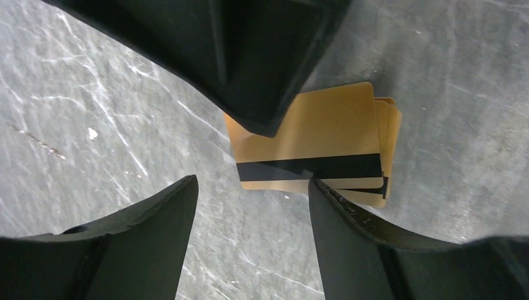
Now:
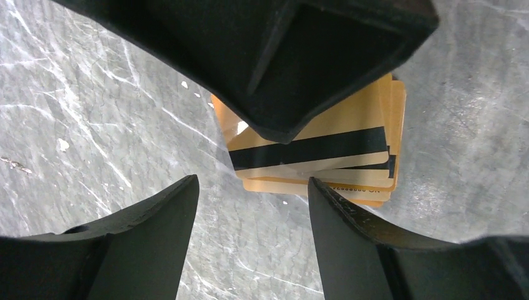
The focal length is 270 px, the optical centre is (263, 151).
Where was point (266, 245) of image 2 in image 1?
[268, 239]
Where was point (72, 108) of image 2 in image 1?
[101, 100]
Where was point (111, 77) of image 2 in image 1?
[135, 71]
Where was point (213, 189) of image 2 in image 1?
[220, 181]
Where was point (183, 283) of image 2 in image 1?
[189, 273]
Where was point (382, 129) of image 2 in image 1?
moved
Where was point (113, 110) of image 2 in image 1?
[136, 103]
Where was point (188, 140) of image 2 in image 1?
[199, 132]
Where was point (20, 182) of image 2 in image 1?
[55, 167]
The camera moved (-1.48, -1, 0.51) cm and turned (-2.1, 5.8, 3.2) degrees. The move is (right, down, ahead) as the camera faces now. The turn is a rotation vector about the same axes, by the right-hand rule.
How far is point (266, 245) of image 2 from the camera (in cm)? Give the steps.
Match in image 1: (268, 239)
Lens distortion: small
Corrected for the turn = (268, 239) rotated by (2.1, -5.8, -3.2) degrees = (245, 229)
Shift in x = 245 - 266 = -21 px
Pixels from centre = 245 - 263 = -18 px
Depth = (focal length * move right - pixels from centre * move ahead) / shift = (270 * (-1.48) - (-18) * 0.51) / (-21) = (-399.6 - (-9.18)) / (-21) = -390.42 / (-21) = 18.6 cm
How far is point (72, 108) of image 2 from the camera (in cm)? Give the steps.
Match in image 1: (101, 100)
Lens distortion: small
Corrected for the turn = (101, 100) rotated by (2.1, -5.8, -3.2) degrees = (57, 96)
Shift in x = 57 - 72 = -15 px
Pixels from centre = 57 - 263 = -206 px
Depth = (focal length * move right - pixels from centre * move ahead) / shift = (270 * (-1.48) - (-206) * 0.51) / (-15) = (-399.6 - (-105.06)) / (-15) = -294.54 / (-15) = 19.6 cm
